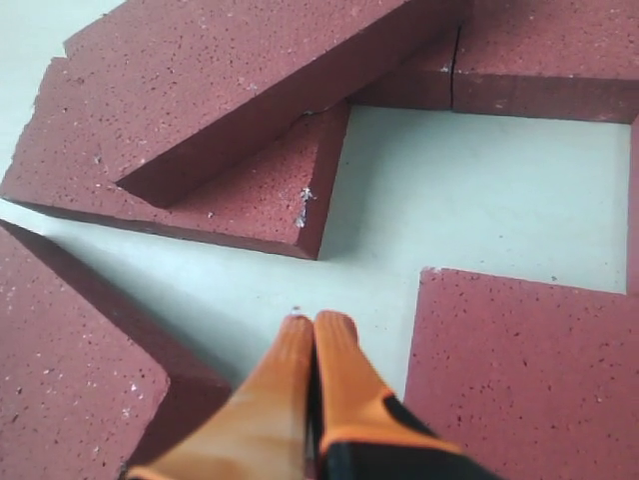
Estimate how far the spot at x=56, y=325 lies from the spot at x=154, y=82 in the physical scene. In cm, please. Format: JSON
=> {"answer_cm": 15.2}
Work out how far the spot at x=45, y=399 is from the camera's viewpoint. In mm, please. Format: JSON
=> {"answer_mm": 266}
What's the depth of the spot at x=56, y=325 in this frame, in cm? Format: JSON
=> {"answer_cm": 28.4}
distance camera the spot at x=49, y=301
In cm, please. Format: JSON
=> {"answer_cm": 29.5}
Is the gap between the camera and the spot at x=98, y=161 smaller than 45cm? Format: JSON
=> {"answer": true}
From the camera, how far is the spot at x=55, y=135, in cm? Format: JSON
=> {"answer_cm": 37.1}
